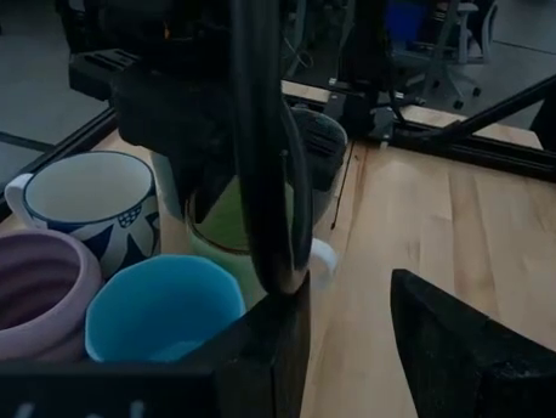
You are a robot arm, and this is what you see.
- Euclidean distance to the lavender mug at column 15, row 287 from fingertips: 9.9 inches
- end effector tip to the green mug at column 216, row 235 distance: 7.7 inches
- gripper approach distance the blue mug at column 88, row 198: 6.4 inches
- the blue mug at column 88, row 198 left or right of hand: left
